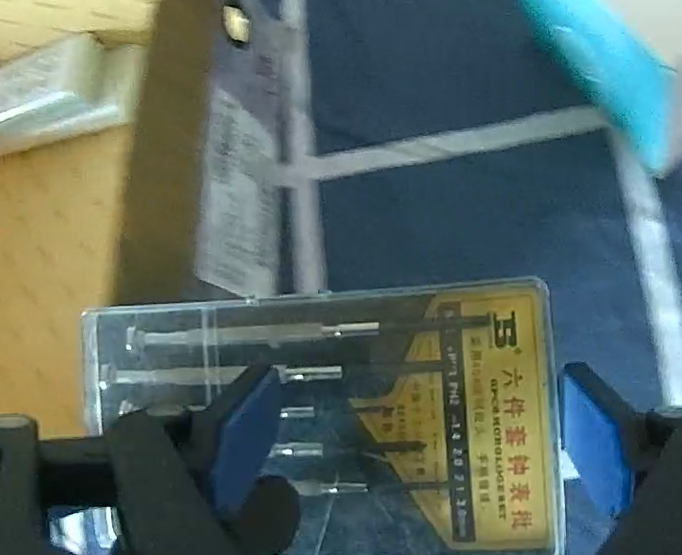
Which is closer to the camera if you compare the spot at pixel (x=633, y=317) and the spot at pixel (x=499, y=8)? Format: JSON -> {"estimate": "spot at pixel (x=633, y=317)"}
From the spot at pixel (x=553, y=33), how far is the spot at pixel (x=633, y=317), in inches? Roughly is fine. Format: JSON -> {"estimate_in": 5}
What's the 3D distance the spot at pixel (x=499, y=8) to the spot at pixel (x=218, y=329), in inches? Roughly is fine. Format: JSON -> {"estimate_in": 10}
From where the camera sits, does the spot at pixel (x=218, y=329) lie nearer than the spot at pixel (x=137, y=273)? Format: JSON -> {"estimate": true}
